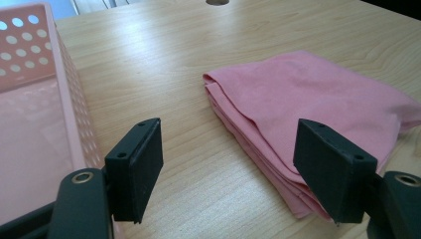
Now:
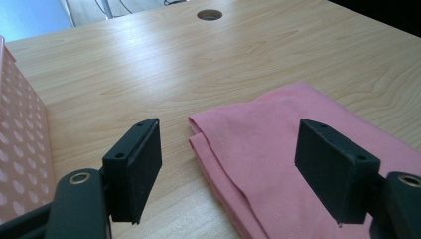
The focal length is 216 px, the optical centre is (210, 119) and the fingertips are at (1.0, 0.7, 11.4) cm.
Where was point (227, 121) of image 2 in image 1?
[237, 75]
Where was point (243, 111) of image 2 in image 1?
[251, 68]
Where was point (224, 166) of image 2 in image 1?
[236, 105]
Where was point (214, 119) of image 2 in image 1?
[226, 73]
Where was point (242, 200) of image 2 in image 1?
[252, 127]
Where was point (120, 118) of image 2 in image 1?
[142, 78]
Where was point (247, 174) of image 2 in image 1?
[255, 110]
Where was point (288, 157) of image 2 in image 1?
[289, 101]
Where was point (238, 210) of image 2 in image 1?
[248, 133]
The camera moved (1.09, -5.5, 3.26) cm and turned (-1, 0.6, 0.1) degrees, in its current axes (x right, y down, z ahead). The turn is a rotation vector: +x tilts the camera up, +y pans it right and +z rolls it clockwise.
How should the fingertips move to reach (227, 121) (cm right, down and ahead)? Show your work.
In image 1: (237, 75)
Lens distortion: small
With the camera's turn undone = (237, 75) rotated by (1, -0.6, -0.1) degrees = (235, 71)
Shift in y = 71 − 121 = -50 px
Pixels from centre = 71 − 119 = -48 px
Depth = (focal length × move down − pixels from centre × move ahead) / shift = (216 × (-5.5) − (-48) × 3.26) / (-50) = (-1188 − (-156.48)) / (-50) = -1031.52 / (-50) = 20.6 cm
Right of the camera = (x − centre x) × depth / focal length = (227 − 210) × 20.6 / 216 = 1.6 cm
Down from the camera = (y − centre y) × depth / focal length = (121 − 119) × 20.6 / 216 = 0.2 cm
Offset = (right, down, depth) − fingertips = (1.6, 0.2, 20.6) − (1.0, 0.7, 11.4) = (0.6, -0.5, 9.2) cm
Between the fingers? no
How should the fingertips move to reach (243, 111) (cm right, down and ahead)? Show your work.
In image 1: (251, 68)
Lens distortion: small
With the camera's turn undone = (251, 68) rotated by (1, -0.6, -0.1) degrees = (249, 64)
Shift in y = 64 − 111 = -47 px
Pixels from centre = 64 − 119 = -55 px
Depth = (focal length × move down − pixels from centre × move ahead) / shift = (216 × (-5.5) − (-55) × 3.26) / (-47) = (-1188 − (-179.3)) / (-47) = -1008.7 / (-47) = 21.5 cm
Right of the camera = (x − centre x) × depth / focal length = (243 − 210) × 21.5 / 216 = 3.3 cm
Down from the camera = (y − centre y) × depth / focal length = (111 − 119) × 21.5 / 216 = -0.8 cm
Offset = (right, down, depth) − fingertips = (3.3, -0.8, 21.5) − (1.0, 0.7, 11.4) = (2.3, -1.5, 10.1) cm
Between the fingers? no
